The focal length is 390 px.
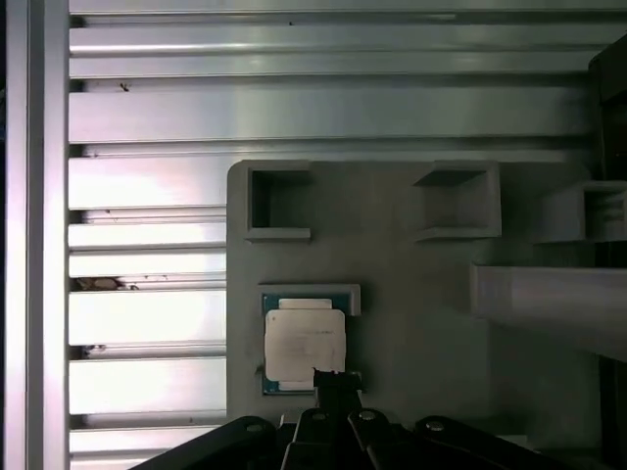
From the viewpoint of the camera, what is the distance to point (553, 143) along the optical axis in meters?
0.237

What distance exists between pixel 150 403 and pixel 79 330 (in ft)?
0.195

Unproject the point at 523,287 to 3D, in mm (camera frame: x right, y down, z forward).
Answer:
(96, 21, 174)

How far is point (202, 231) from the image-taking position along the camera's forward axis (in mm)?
229

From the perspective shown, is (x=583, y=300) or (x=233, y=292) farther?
(x=233, y=292)

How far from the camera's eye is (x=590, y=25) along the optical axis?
9.41 inches

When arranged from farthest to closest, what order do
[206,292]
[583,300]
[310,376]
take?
1. [206,292]
2. [310,376]
3. [583,300]

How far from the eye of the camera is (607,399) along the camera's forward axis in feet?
0.730

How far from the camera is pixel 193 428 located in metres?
0.225

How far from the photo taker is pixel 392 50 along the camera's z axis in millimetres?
236

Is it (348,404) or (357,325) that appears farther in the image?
(357,325)

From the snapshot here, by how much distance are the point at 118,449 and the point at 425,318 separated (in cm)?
19.5

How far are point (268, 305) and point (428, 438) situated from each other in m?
0.119

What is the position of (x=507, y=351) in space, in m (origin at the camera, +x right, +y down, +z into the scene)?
(0.114, 0.064, 0.224)

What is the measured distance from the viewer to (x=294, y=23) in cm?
23.7

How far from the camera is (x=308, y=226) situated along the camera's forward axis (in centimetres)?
22.4

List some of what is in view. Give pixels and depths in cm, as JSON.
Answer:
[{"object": "cpu", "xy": [305, 343], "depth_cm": 20.7}]

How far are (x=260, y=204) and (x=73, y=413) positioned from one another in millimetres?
165
